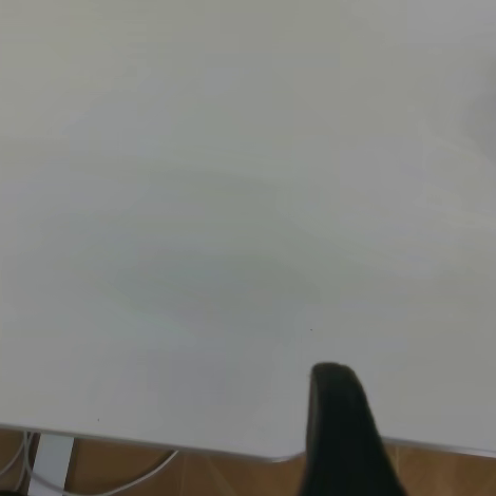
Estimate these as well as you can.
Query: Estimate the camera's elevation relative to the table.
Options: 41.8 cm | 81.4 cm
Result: 41.8 cm
